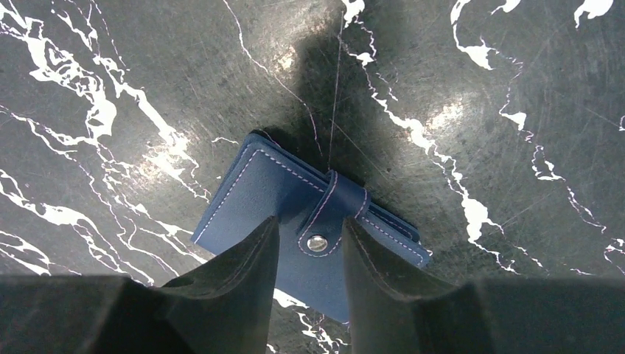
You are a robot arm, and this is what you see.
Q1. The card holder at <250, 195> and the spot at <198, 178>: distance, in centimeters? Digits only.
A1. 3.7

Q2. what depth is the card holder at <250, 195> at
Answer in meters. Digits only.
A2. 0.155

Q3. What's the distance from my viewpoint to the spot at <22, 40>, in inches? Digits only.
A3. 5.8

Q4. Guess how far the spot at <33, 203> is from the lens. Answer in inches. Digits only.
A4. 7.6

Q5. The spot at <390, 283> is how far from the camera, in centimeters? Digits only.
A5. 7.2

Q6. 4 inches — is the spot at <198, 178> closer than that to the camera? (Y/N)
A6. N.

